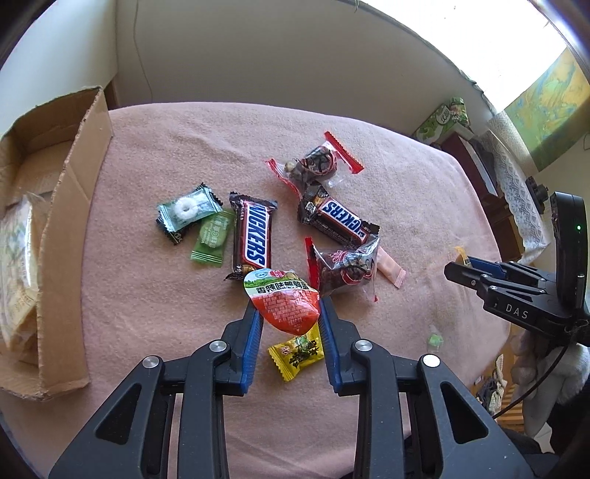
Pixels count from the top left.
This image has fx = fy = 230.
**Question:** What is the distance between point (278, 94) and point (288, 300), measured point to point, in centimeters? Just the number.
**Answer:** 70.4

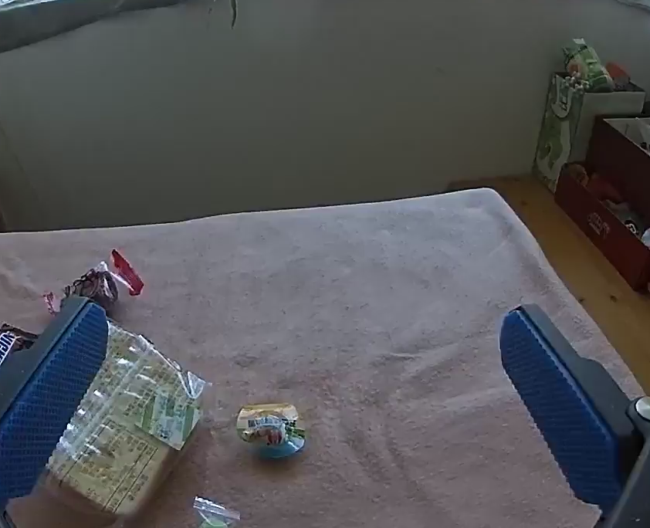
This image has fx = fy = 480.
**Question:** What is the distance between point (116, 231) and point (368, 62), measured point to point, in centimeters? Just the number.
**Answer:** 54.6

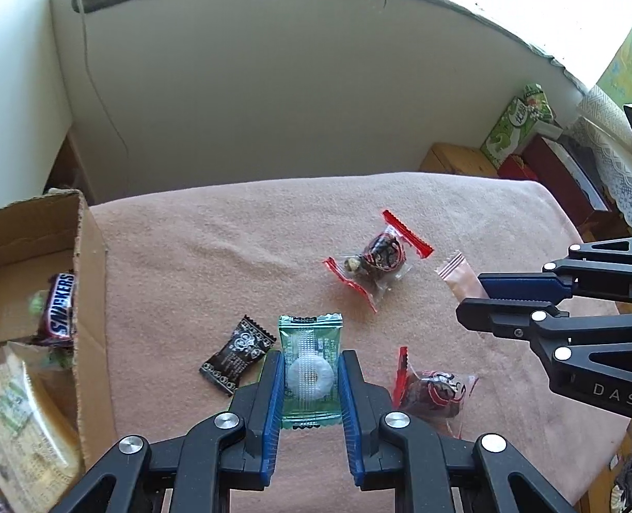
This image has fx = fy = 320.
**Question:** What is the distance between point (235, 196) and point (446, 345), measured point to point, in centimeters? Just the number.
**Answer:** 22.3

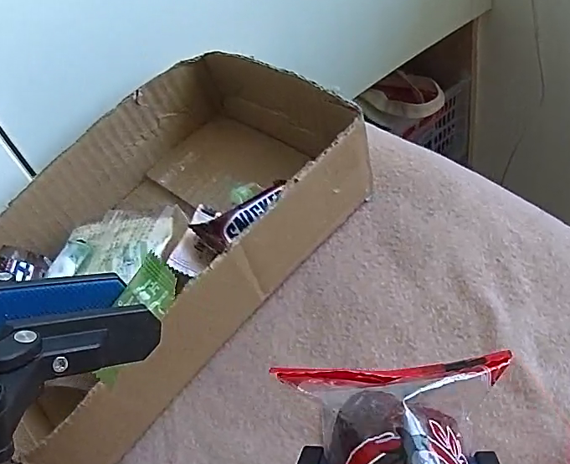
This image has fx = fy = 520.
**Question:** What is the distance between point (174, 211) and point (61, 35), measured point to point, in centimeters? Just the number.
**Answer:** 17.4

